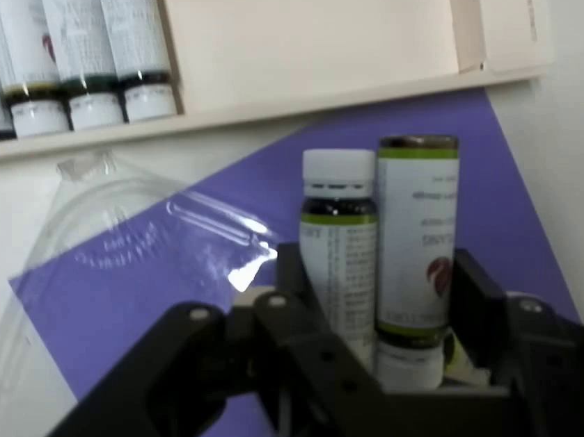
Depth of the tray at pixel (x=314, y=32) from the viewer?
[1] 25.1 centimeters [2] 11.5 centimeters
[1]
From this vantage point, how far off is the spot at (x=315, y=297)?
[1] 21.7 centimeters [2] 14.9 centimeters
[2]
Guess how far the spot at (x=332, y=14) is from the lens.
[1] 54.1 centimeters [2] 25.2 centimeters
[2]
